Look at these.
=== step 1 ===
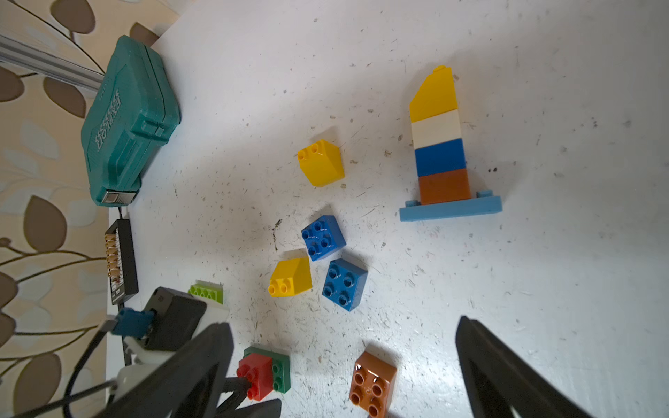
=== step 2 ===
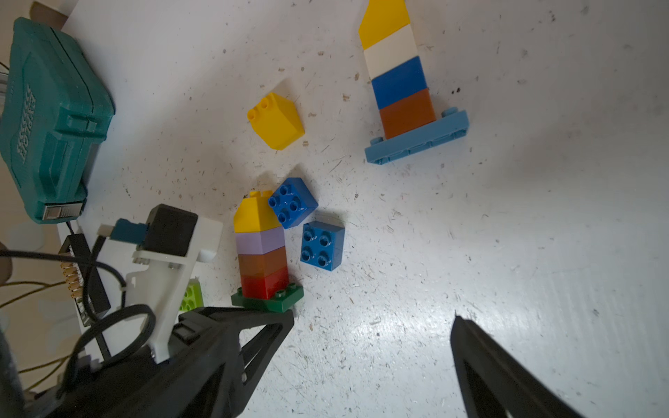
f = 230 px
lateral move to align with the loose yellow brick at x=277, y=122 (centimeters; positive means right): -5.5
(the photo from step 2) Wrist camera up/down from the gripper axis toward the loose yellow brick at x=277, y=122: up
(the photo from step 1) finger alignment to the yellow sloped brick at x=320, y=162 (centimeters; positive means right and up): -2.0, 2.2
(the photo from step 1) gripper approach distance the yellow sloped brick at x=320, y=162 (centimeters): 15.2
